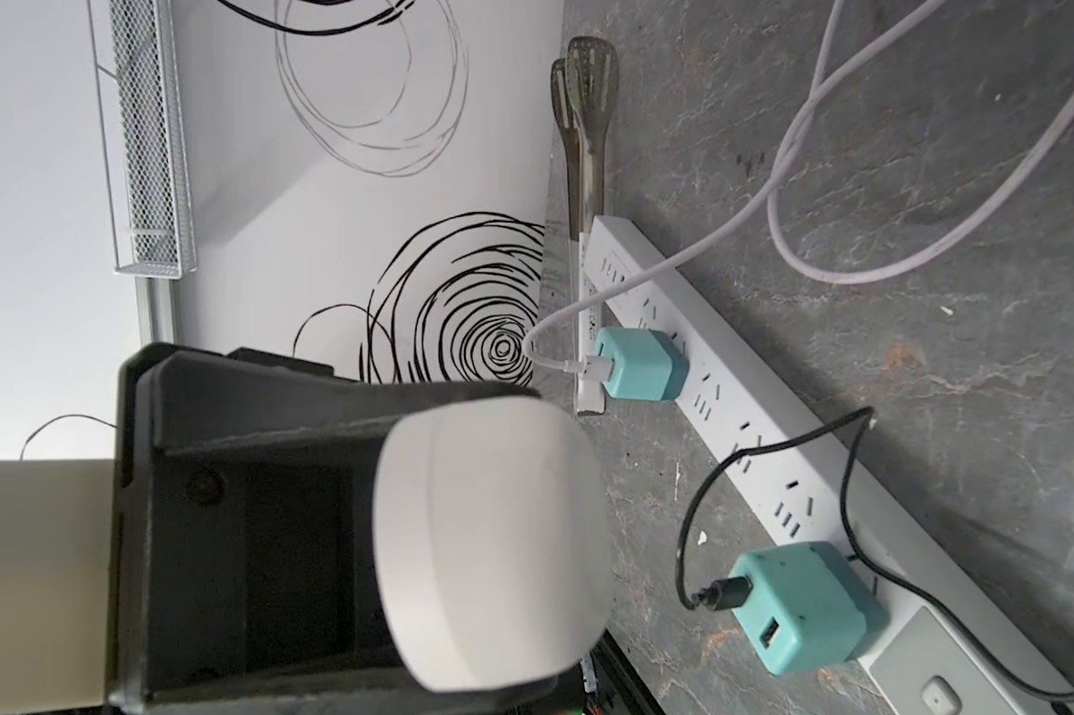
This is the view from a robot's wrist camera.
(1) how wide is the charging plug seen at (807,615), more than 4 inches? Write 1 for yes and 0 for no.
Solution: 0
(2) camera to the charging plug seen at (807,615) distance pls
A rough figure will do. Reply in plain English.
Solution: It's roughly 10 inches from the lens.
